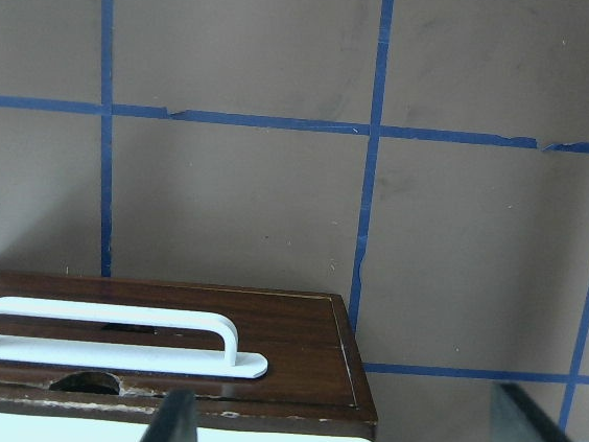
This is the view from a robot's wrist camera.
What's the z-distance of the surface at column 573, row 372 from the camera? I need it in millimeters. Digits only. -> 497
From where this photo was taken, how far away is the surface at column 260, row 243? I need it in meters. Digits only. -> 0.468
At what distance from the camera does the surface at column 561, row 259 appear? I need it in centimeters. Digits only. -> 46.9
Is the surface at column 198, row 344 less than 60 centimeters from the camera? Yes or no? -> Yes.
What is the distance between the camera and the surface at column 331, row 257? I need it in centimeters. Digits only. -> 47.0
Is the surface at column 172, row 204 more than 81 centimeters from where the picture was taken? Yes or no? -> No.
